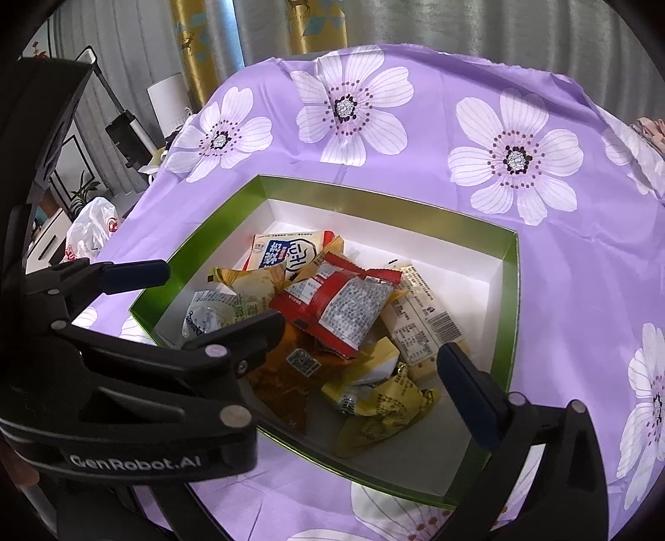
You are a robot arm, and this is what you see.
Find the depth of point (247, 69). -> approx. 432 millimetres
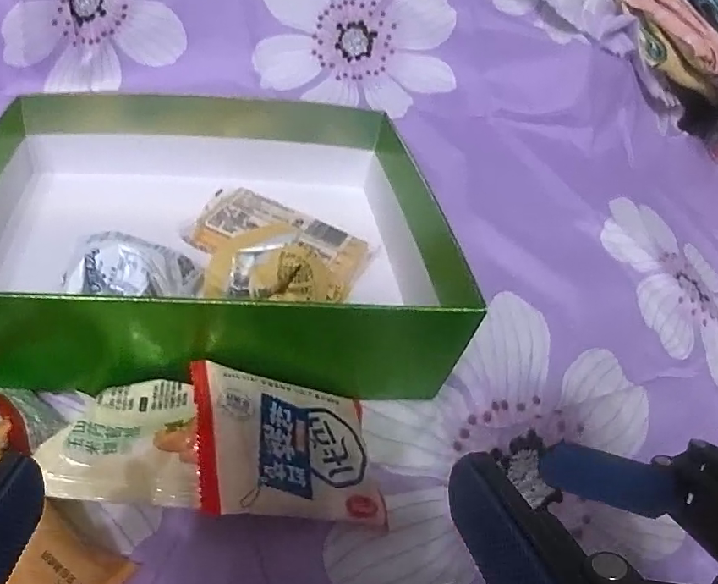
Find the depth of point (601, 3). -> approx. 603 millimetres
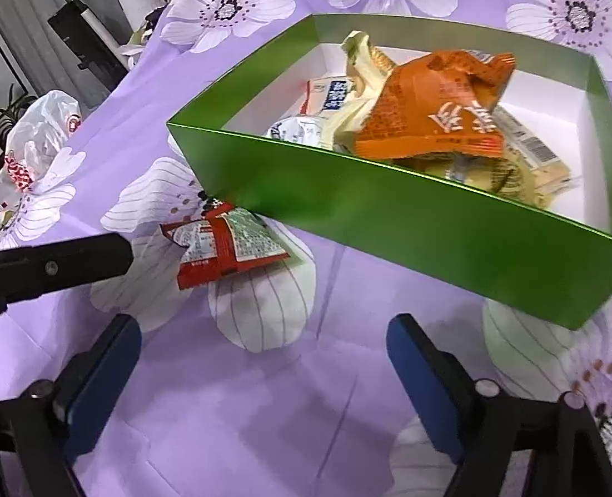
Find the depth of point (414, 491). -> approx. 115 millimetres
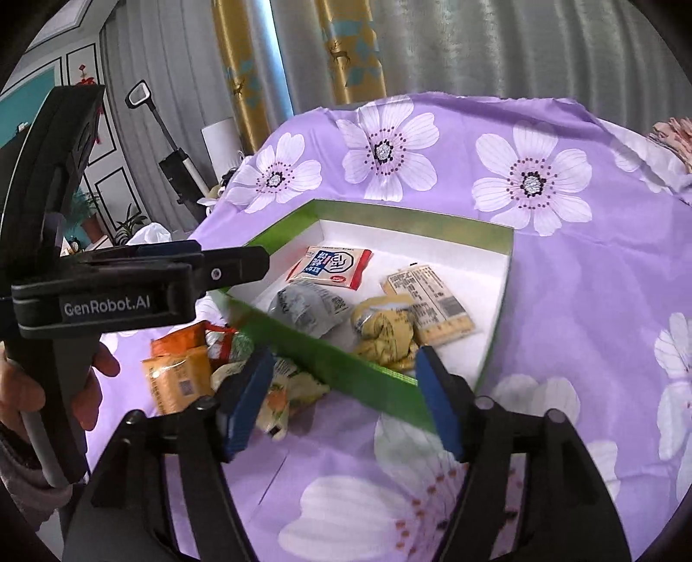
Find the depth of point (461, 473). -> approx. 137 millimetres
